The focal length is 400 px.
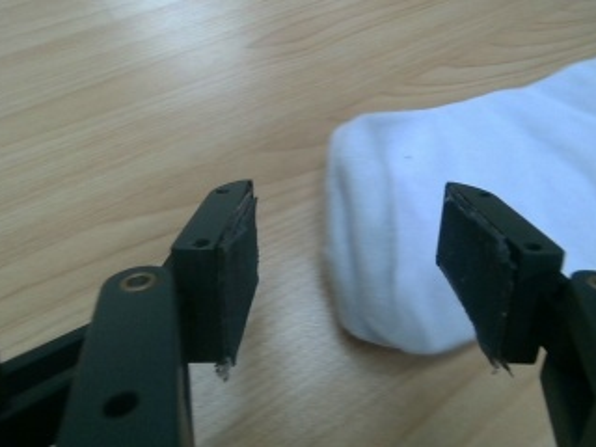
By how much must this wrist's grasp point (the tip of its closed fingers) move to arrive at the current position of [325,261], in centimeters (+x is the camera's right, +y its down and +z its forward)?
(-0.8, 0.6, 2.2)

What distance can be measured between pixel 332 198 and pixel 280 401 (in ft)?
0.221

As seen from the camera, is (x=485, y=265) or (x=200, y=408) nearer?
(x=485, y=265)

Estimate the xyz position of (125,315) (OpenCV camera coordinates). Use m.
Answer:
(-0.028, 0.015, 0.067)

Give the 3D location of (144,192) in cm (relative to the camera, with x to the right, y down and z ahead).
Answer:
(-5.4, -1.1, 14.6)

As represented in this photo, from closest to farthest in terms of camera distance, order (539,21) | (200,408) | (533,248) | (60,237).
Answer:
(533,248) < (200,408) < (60,237) < (539,21)

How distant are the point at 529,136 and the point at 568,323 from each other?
105 millimetres

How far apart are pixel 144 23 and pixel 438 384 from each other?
19.4cm

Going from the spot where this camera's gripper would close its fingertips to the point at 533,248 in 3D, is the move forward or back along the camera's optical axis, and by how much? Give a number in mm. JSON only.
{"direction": "back", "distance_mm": 39}

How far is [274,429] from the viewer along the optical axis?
11.1cm

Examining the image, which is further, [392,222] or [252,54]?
[252,54]

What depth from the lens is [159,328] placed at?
64 mm

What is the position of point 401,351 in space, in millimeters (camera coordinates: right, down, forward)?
(31, 39, 120)

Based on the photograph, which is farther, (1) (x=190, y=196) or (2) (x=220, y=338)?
(1) (x=190, y=196)

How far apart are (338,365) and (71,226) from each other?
9.9cm

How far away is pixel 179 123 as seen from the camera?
0.527 feet

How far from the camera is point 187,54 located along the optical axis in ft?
0.588

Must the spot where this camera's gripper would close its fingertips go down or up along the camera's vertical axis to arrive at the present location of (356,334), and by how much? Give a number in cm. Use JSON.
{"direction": "down", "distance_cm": 2.7}

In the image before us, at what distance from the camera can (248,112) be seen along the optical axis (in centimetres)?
16.4

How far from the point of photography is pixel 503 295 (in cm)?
7.6

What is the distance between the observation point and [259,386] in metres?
0.116

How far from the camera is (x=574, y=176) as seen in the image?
139 mm

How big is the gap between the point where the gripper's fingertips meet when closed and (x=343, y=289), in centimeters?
2.0

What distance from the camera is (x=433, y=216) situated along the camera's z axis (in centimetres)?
13.2

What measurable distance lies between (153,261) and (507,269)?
0.105 meters

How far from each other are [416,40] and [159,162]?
0.423 ft

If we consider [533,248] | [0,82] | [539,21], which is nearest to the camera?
[533,248]
